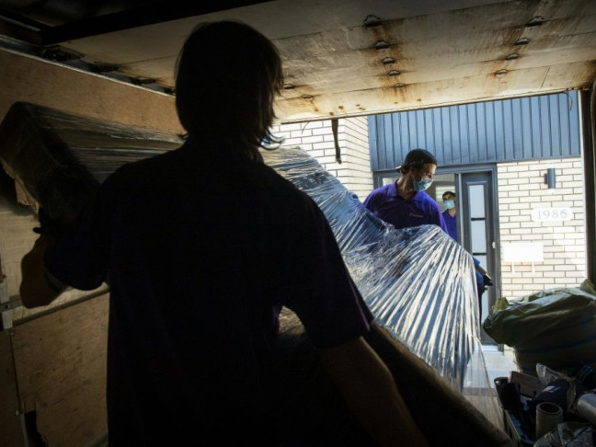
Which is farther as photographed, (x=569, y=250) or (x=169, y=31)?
(x=569, y=250)

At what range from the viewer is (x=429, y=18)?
6.11 ft

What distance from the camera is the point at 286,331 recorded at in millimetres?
1225

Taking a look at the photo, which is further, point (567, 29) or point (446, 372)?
point (567, 29)

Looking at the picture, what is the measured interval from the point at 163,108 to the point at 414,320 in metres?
2.09

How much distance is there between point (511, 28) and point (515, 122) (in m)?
4.66

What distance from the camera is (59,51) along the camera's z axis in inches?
78.9

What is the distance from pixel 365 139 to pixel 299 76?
3.95 m

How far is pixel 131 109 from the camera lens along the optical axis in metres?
2.47

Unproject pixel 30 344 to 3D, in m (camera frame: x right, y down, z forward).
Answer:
(-1.07, 0.49, 1.79)

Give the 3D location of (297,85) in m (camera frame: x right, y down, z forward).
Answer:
(0.00, -0.90, 2.88)

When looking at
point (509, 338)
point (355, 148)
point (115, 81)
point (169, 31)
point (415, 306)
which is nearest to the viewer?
point (415, 306)

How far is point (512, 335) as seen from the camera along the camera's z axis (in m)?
3.07

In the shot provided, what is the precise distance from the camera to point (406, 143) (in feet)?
21.8

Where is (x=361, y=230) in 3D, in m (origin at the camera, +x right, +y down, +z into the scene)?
(0.31, 0.03, 2.21)

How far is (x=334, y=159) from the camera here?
4.87 meters

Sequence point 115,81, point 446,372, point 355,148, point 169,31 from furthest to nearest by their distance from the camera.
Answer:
point 355,148 > point 115,81 > point 169,31 > point 446,372

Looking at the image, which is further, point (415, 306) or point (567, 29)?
point (567, 29)

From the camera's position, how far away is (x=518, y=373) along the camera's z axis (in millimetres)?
2889

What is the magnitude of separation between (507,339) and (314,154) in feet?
8.73

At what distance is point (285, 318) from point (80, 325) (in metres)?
1.20

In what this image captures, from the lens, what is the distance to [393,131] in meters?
6.69

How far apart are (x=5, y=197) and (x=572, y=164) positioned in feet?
21.2
